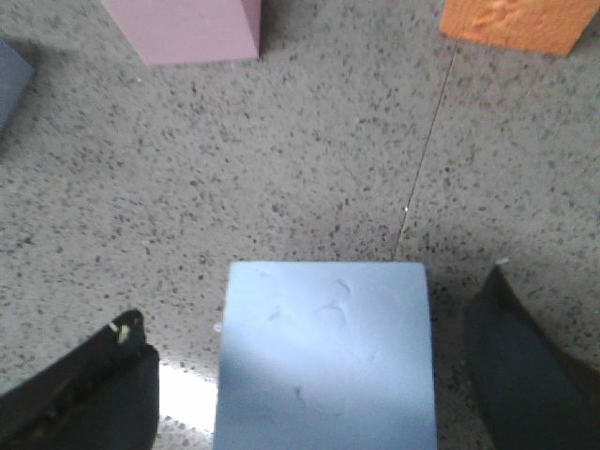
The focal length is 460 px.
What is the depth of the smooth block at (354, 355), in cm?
13.1
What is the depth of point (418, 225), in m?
0.198
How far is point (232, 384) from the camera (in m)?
0.131
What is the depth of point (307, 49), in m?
0.233
